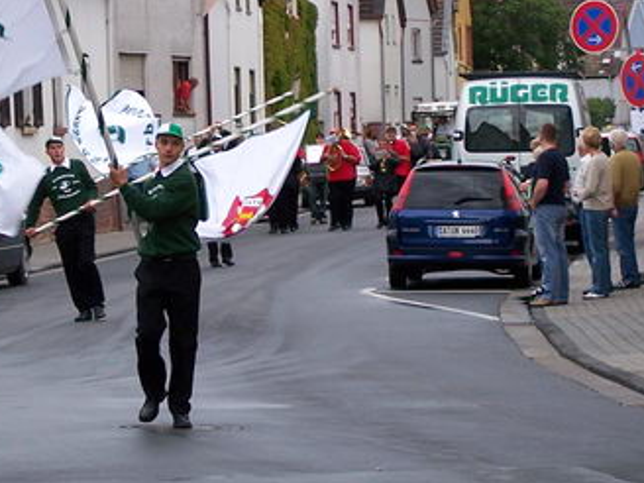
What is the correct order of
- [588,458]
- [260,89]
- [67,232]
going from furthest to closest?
[260,89]
[67,232]
[588,458]

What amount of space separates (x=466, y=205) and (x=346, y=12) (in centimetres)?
5121

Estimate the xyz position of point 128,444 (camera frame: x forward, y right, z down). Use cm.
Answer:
(1381, -118, 124)

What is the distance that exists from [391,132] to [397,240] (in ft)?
63.3

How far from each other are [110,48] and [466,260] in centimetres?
2263

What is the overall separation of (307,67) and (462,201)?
41.7 metres

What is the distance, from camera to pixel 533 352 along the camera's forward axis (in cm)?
2025

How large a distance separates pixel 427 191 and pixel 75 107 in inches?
432

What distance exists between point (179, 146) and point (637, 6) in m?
15.4

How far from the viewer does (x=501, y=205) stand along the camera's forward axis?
89.8ft

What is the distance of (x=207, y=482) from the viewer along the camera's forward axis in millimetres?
12026

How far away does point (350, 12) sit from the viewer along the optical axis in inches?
3101

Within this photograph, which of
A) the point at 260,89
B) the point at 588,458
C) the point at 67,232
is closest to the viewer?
the point at 588,458

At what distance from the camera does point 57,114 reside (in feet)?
155

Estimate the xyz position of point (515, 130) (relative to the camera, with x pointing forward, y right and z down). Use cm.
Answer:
(3633, 311, -179)

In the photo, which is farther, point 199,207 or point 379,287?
point 379,287

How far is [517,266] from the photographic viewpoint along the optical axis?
27597mm

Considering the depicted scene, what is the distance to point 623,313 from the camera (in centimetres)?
2323

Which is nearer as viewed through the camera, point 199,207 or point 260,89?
point 199,207

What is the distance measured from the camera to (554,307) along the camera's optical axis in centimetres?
2455

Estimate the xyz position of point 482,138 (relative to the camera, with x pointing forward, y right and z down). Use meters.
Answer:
(36.54, 2.59, -1.67)

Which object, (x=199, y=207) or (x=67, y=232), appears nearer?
(x=199, y=207)

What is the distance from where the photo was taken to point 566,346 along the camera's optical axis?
20.2 metres
